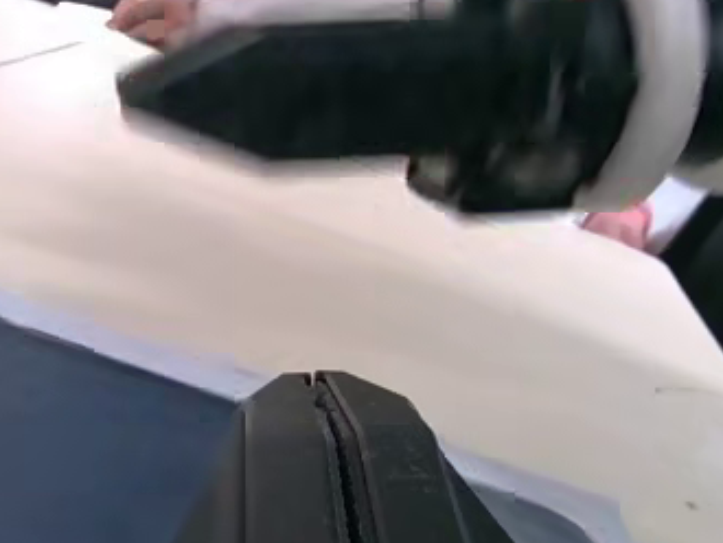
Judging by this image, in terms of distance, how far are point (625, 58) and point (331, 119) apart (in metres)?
0.062

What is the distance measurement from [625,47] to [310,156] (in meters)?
0.069

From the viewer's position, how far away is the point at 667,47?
0.188 m

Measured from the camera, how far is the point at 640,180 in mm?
201

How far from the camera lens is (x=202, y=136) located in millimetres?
173

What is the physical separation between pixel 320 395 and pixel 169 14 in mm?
899

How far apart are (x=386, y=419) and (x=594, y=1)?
5.29 inches

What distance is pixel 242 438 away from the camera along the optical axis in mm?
77

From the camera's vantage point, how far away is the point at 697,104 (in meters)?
0.213

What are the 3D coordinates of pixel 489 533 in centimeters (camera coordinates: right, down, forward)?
(1.0, 2.1, 7.1)

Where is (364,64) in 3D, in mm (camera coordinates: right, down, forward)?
(0, -41, 175)

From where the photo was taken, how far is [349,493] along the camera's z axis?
0.231 ft

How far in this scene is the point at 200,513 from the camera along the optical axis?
0.072 m

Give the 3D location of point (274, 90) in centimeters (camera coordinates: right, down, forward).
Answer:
(-1.7, -3.6, 17.2)

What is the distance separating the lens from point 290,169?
0.183 metres

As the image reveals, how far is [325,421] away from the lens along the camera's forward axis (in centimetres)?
8.1
